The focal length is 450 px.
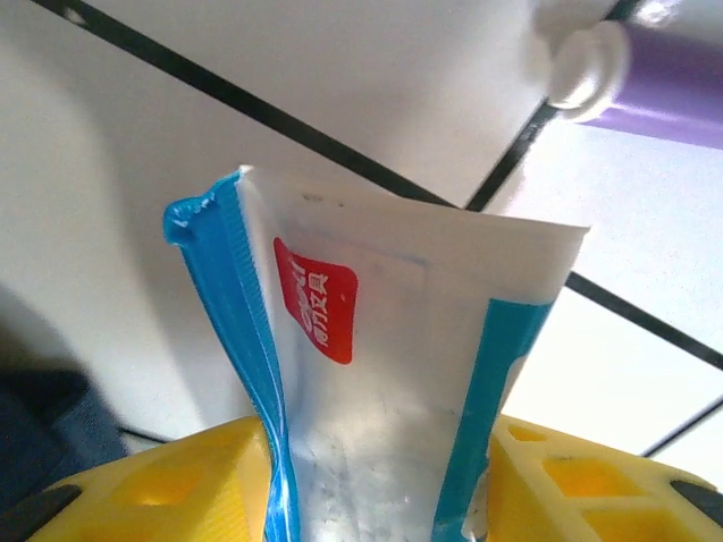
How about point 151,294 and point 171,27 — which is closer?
point 171,27

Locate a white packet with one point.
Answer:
(384, 373)

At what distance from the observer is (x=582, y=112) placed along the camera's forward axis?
2.92 inches

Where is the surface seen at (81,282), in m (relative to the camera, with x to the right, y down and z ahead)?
(-0.063, 0.003, 0.100)

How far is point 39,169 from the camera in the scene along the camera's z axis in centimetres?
8.7

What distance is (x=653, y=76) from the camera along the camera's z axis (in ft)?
0.232

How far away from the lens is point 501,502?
7.7 cm

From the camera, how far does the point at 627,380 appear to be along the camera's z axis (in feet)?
0.398

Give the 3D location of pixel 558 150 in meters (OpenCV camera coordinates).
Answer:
(0.039, -0.024, 0.088)

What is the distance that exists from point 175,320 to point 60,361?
34mm

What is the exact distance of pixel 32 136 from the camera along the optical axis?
83 millimetres

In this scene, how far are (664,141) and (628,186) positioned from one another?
0.034ft

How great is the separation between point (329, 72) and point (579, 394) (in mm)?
106

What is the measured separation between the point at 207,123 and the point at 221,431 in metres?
0.057

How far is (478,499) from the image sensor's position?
8.2 centimetres

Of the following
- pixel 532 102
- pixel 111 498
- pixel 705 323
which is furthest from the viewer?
pixel 705 323

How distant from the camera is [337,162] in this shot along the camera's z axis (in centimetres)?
8.8

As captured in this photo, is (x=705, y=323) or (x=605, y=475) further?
(x=705, y=323)
